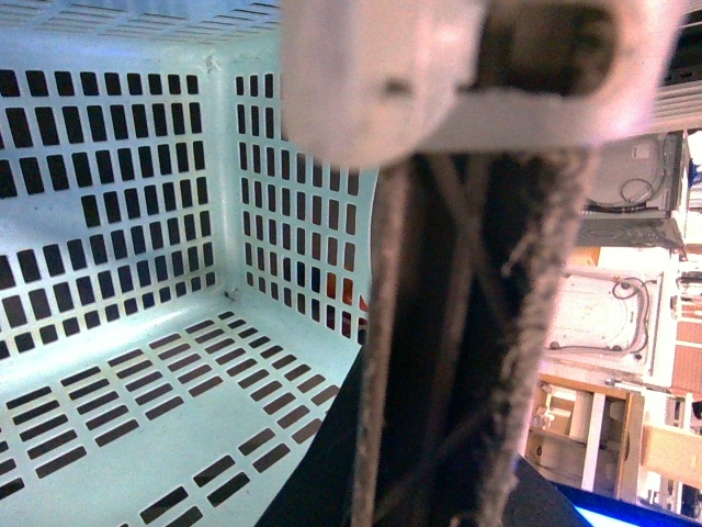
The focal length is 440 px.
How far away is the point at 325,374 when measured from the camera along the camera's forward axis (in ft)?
0.990

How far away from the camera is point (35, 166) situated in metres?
0.253

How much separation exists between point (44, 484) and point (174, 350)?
0.115 metres

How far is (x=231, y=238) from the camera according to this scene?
0.358 meters

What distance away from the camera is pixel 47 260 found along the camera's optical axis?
0.903 feet

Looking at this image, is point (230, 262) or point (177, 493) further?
point (230, 262)

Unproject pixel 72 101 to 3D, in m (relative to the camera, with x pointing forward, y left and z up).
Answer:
(0.251, 0.161, 0.097)

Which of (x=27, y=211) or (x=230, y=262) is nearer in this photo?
(x=27, y=211)

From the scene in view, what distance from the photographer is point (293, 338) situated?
0.335 m

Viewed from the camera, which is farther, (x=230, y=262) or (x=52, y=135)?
(x=230, y=262)

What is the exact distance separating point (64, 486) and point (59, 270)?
13.2 centimetres

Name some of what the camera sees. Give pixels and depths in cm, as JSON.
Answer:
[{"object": "basket", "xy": [132, 275], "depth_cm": 31.9}]

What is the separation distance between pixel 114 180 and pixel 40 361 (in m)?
0.131

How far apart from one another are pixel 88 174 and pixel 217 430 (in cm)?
17.9

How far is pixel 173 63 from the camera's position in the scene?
27.9cm

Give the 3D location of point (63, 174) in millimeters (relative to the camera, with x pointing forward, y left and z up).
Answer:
(263, 174, 57)

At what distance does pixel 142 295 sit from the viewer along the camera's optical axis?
32.9 centimetres

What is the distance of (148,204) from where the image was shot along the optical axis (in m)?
0.307
